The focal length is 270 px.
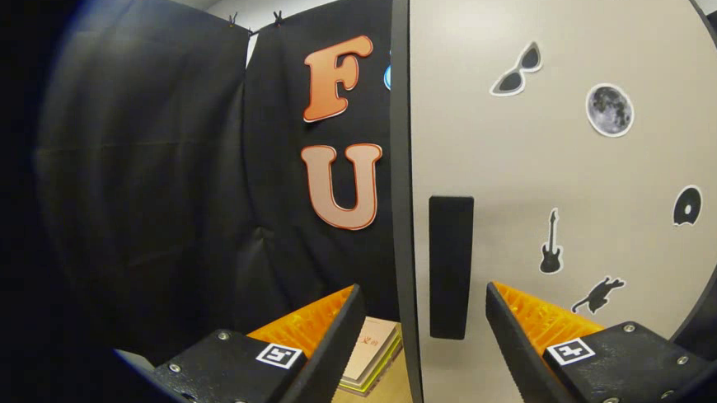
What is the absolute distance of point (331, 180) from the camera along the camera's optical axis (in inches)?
32.38

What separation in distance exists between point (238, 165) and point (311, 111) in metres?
0.355

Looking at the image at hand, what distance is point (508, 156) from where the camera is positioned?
17.3 cm

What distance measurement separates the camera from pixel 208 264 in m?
0.820

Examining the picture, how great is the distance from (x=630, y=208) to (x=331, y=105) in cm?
82.6

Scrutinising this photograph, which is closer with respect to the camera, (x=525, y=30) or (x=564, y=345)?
(x=564, y=345)

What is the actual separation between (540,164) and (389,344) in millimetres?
590

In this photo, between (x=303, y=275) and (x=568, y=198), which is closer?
(x=568, y=198)

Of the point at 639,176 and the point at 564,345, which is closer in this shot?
the point at 564,345

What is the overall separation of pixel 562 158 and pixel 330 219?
0.732 metres

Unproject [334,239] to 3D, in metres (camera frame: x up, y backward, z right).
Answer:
(-0.137, -0.851, -0.080)

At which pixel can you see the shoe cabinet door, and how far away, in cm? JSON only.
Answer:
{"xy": [551, 141], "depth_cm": 15.6}

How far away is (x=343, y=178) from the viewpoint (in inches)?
31.68

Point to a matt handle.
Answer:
[451, 267]

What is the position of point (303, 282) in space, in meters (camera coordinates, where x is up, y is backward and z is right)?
(-0.332, -0.931, -0.210)

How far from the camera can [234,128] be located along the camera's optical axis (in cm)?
92.2

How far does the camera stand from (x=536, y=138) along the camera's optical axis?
161mm

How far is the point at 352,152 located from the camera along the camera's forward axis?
2.556ft

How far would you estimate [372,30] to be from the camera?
28.71 inches
